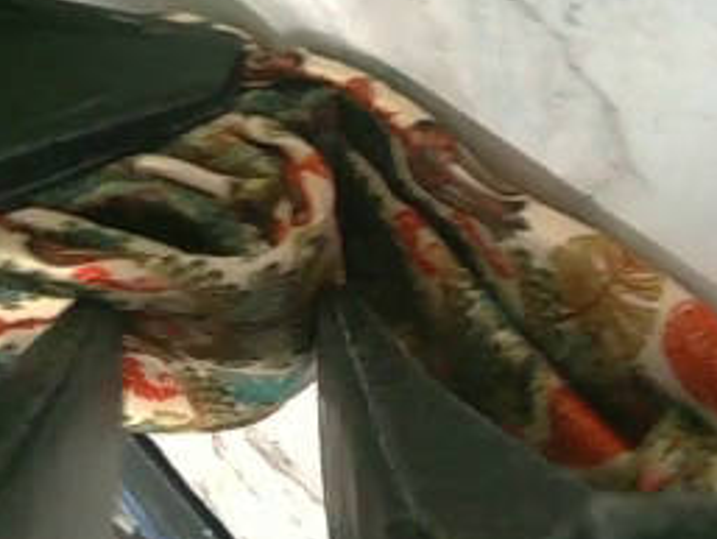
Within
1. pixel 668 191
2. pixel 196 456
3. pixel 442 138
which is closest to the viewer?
pixel 668 191

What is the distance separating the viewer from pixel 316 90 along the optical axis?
0.460ft

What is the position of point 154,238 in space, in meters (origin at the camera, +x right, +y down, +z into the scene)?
(-0.026, -0.004, 0.138)

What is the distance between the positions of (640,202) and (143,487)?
310 millimetres

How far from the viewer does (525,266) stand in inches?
4.90

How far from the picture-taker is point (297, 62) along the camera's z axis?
14.2 cm

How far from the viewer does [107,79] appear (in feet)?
0.446

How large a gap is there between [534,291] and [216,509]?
0.714ft

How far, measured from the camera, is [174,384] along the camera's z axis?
145mm

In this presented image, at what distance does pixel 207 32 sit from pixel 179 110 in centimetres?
1.4

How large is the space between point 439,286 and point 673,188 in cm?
3.5

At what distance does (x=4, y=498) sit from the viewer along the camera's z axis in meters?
0.079

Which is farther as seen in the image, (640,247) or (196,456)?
(196,456)

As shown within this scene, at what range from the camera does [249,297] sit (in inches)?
5.35

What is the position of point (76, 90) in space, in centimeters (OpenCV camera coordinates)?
(-3.5, -2.2, 13.4)

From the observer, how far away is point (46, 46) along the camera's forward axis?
0.458ft

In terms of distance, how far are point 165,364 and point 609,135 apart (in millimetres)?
64

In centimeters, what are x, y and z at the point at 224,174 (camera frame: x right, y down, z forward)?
(-1.7, -1.2, 13.9)

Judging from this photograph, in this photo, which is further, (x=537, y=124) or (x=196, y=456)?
(x=196, y=456)

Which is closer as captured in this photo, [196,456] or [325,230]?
[325,230]

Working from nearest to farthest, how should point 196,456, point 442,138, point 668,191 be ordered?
point 668,191, point 442,138, point 196,456

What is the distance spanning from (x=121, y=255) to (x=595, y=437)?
0.059 m

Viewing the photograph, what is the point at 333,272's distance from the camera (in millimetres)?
145
